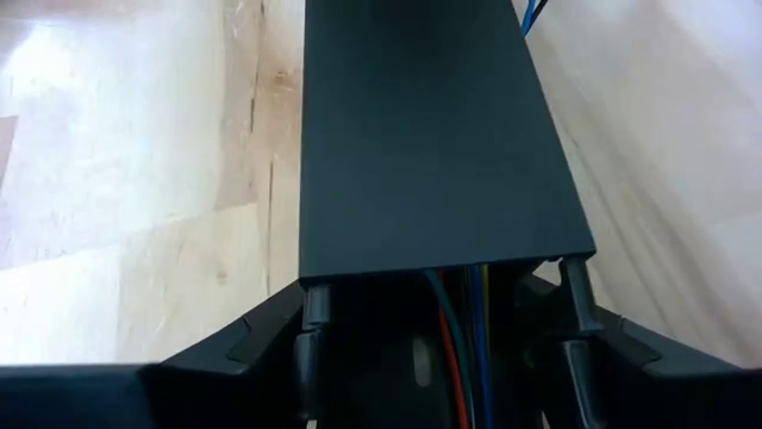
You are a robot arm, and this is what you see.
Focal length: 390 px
Seen from the wrist camera, the long black duct at pixel 430,142 sits off the gripper axis vertically, at 0.042 m up.
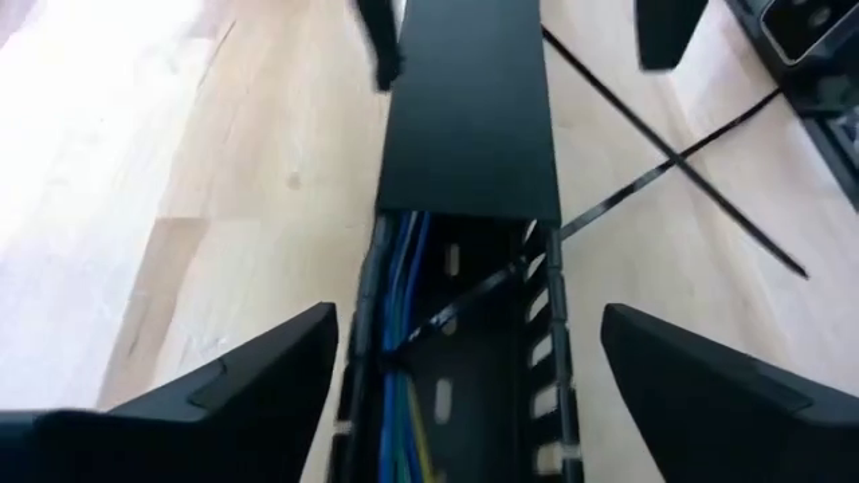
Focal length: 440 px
Seen from the wrist camera, the duct at pixel 469,134 sits off the gripper axis vertically, at 0.043 m up.
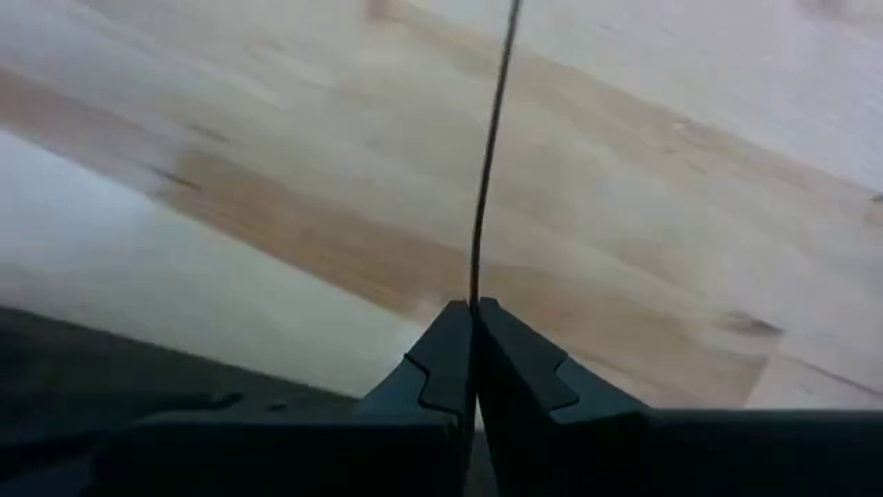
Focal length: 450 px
Seen from the wrist camera, the ziptie at pixel 491,152 sits off the gripper axis vertically, at 0.036 m up.
